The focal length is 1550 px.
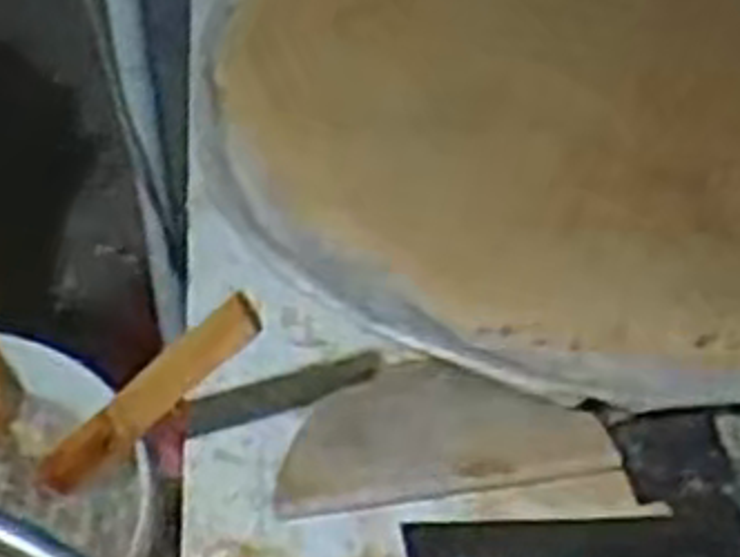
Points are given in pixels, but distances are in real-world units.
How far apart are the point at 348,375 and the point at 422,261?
9.1cm

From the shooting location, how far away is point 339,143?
1095mm

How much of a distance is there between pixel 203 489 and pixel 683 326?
31.0cm

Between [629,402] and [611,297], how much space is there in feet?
0.22

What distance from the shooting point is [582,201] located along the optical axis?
1016 millimetres

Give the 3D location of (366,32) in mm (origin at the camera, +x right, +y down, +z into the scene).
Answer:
(-3, -187, 1177)

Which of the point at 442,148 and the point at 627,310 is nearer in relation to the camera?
the point at 627,310

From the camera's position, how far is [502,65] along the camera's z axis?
3.808 feet

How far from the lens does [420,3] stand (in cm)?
119.2

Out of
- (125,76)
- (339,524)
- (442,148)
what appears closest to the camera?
(339,524)

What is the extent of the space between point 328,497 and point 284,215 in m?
0.21

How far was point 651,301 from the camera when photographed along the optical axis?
96.4 centimetres

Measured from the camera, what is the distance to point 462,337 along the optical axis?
0.98 metres

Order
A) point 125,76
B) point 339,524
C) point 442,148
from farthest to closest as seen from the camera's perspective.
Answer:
1. point 125,76
2. point 442,148
3. point 339,524

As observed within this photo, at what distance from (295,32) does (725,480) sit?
471 millimetres

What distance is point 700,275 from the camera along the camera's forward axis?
0.98m

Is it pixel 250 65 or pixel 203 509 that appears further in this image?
pixel 250 65

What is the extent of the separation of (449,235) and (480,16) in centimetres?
22.9

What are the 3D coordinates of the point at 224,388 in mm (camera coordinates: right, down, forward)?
(-94, 71, 996)

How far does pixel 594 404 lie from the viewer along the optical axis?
95.3 cm

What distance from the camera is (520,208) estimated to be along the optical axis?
105.2 cm

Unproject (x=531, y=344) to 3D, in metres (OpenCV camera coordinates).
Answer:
(0.100, 0.041, 0.959)
